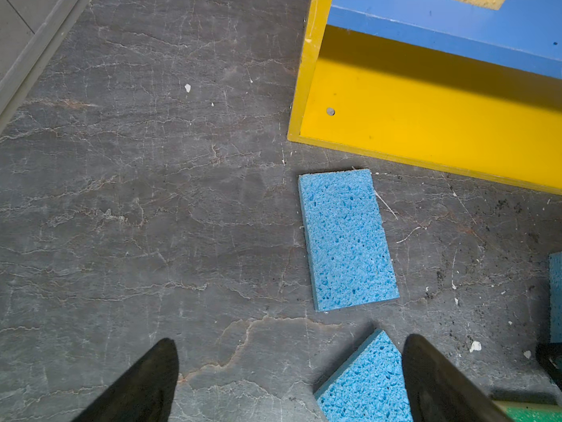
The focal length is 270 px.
Query: With the camera at the origin and axes x right, y down, z forward, what are the coordinates of the scourer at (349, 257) in meters?
Result: 0.054, 0.046, 0.245
